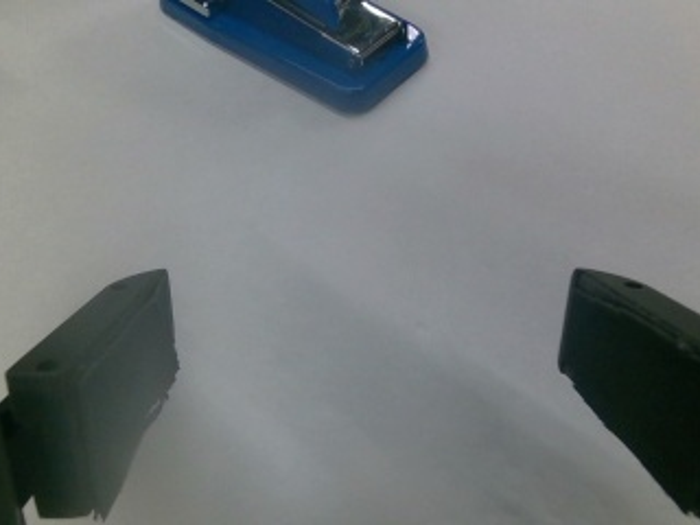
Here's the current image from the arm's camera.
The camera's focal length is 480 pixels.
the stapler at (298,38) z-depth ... 185 millimeters
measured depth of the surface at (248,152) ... 177 millimeters
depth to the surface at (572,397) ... 129 millimeters
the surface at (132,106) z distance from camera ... 194 millimeters
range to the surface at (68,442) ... 60 millimeters
